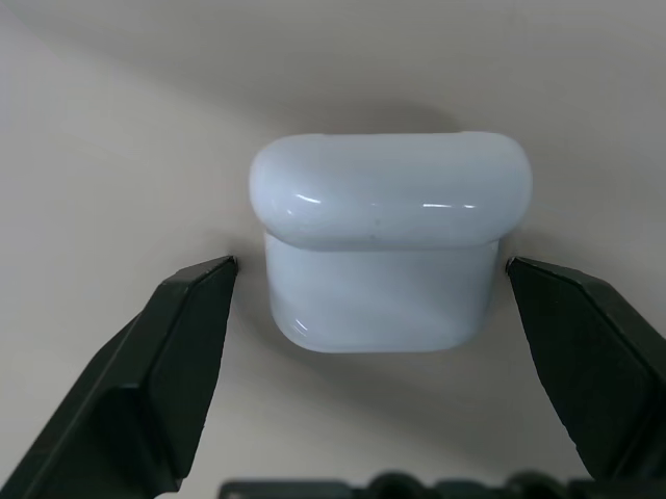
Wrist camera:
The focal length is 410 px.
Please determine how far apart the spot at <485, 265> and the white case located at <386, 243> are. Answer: approx 2.3 centimetres
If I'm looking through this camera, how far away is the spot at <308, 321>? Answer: Its depth is about 8.9 centimetres.
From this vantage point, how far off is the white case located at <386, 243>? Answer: Estimated at 7.3 centimetres.
